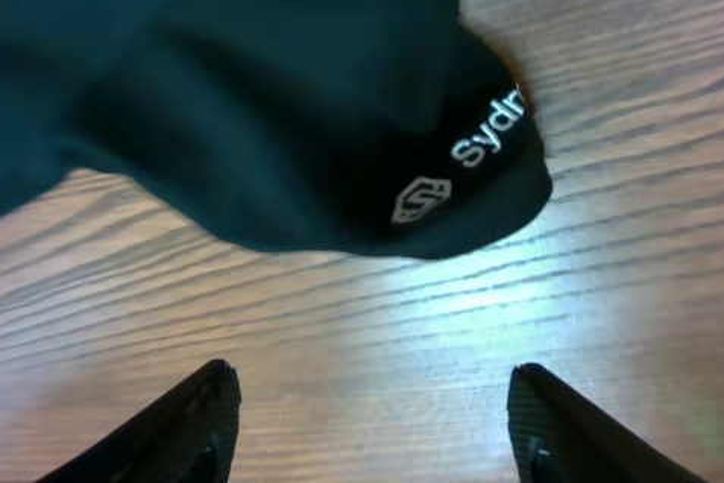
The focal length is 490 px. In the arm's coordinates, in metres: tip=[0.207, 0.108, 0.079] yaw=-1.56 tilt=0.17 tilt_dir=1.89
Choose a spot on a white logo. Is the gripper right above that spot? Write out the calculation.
White logo: pixel (425, 193)
Spot straight below the gripper: (405, 231)
Error right in the picture ≈ 0.004 m
Error up in the picture ≈ 0.010 m
Picture right, in the arm's axes = (cos(yaw), sin(yaw)) = (cos(-1.56), sin(-1.56)) = (0.011, -1.000)
Picture up, in the arm's axes = (-sin(yaw), cos(yaw)) = (1.000, 0.011)
Move = error right × picture right + error up × picture up = 0.004 × (0.011, -1.000) + 0.010 × (1.000, 0.011) = (0.010, -0.004) m
Goal = tip + move = (0.207, 0.108) + (0.010, -0.004) = (0.217, 0.104) m
Distance to move = √(0.010² + (-0.004)²) = 0.011 m
Lined up (within 0.02 m)? 0.011 < 0.02, so yes
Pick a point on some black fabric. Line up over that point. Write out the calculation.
Black fabric: pixel (249, 70)
Spot straight below the gripper: (405, 231)
Error right in the picture ≈ -0.056 m
Error up in the picture ≈ 0.040 m
Picture right, in the arm's axes = (cos(yaw), sin(yaw)) = (cos(-1.56), sin(-1.56)) = (0.011, -1.000)
Picture up, in the arm's axes = (-sin(yaw), cos(yaw)) = (1.000, 0.011)
Move = error right × picture right + error up × picture up = -0.056 × (0.011, -1.000) + 0.040 × (1.000, 0.011) = (0.039, 0.056) m
Goal = tip + move = (0.207, 0.108) + (0.039, 0.056) = (0.246, 0.164) m
Distance to move = √(0.039² + 0.056²) = 0.068 m
Lined up before the move (within 0.02 m)? 0.068 ≥ 0.02, so no
